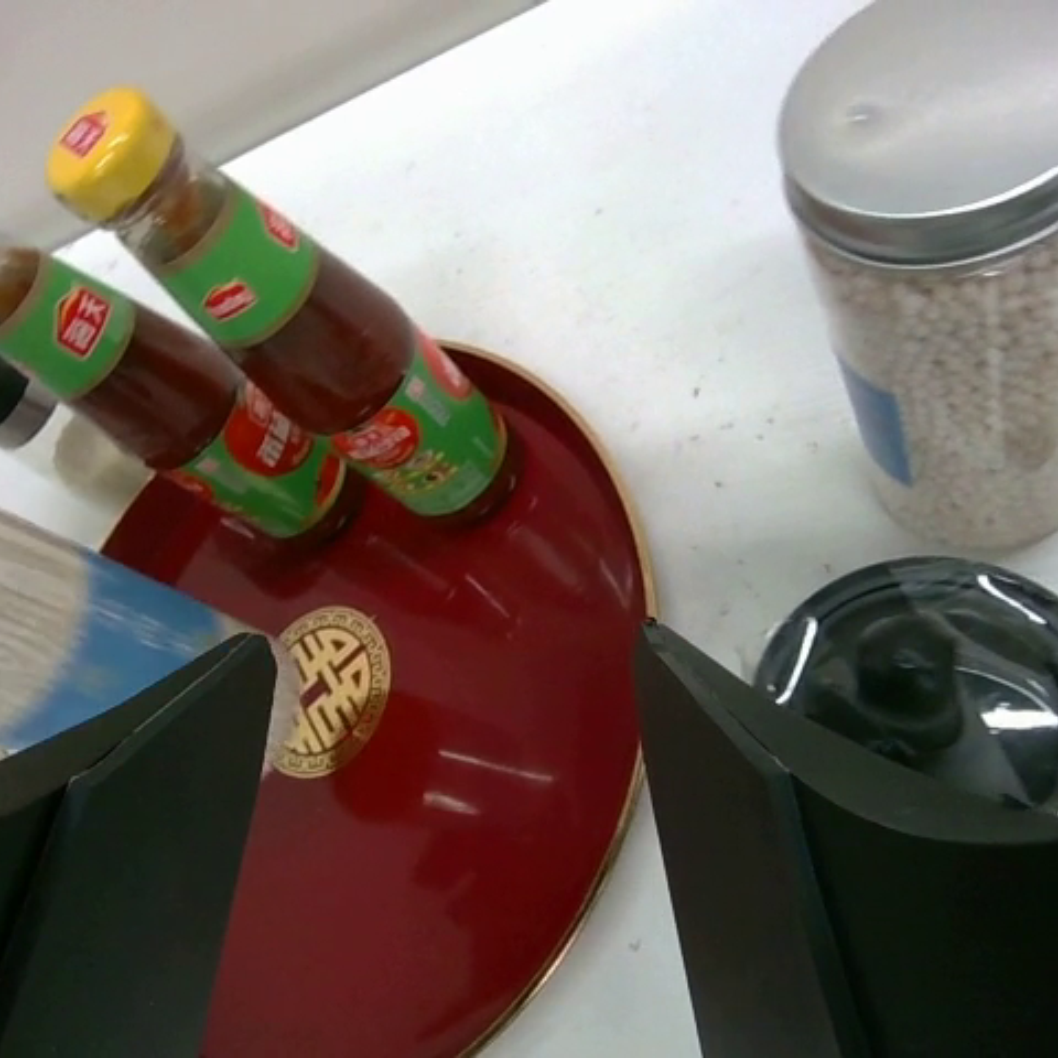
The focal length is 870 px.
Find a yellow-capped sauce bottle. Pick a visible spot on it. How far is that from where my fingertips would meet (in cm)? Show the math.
Where the fingertips would meet: at (450, 649), depth ≈ 14.9 cm
Yellow-capped sauce bottle: at (316, 336), depth ≈ 25.3 cm
Forward = object depth - fingertip depth = 25.3 - 14.9 = 10.4 cm
Right of the fingertips ≈ -4.3 cm
Down from the fingertips ≈ -7.8 cm
Distance = √(forward² + right² + down²) = √(10.4² + (-4.3)² + (-7.8)²) = 13.7 cm
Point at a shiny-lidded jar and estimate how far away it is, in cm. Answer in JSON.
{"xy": [964, 142], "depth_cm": 14.3}
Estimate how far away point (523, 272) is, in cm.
39.2
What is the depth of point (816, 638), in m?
0.164
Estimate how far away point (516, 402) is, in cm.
34.9
